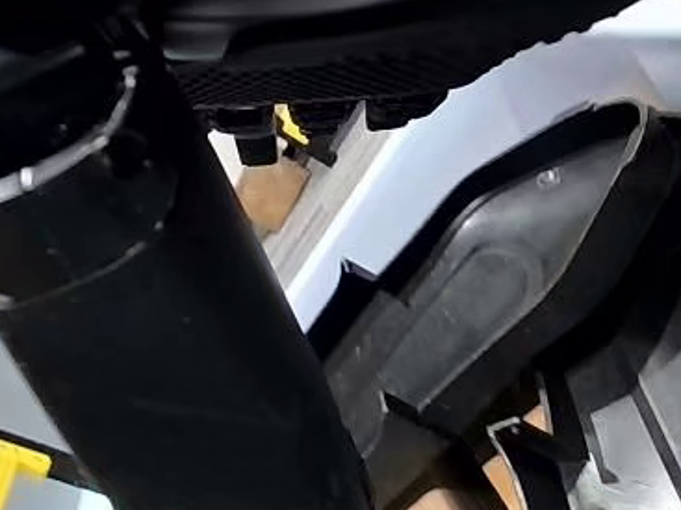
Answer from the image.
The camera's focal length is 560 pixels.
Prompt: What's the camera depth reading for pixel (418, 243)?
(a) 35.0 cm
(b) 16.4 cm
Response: a

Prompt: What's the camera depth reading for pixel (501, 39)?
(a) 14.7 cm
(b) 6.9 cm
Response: b

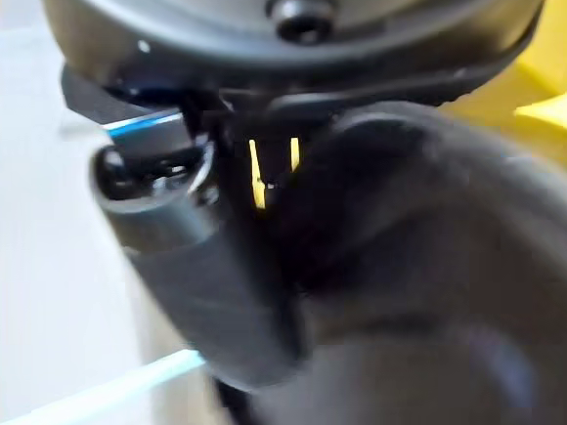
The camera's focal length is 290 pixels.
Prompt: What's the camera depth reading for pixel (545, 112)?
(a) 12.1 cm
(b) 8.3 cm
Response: a

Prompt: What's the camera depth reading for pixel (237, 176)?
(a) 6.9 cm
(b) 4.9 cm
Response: a

